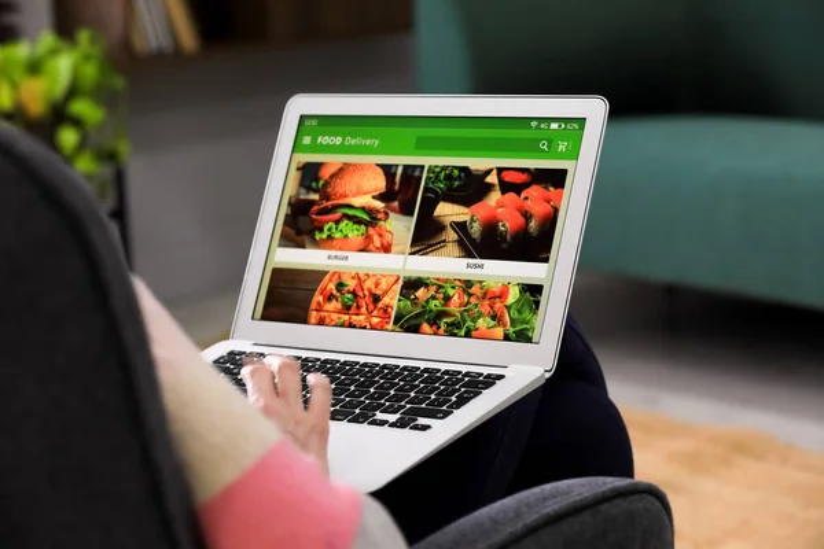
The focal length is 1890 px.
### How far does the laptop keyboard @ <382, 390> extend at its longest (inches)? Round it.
about 10in

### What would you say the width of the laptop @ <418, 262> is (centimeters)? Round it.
about 33cm

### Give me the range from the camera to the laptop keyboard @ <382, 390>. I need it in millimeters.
about 1733mm

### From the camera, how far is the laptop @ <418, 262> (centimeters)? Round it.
about 185cm

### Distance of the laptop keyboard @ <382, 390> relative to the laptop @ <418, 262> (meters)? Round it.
about 0.17m

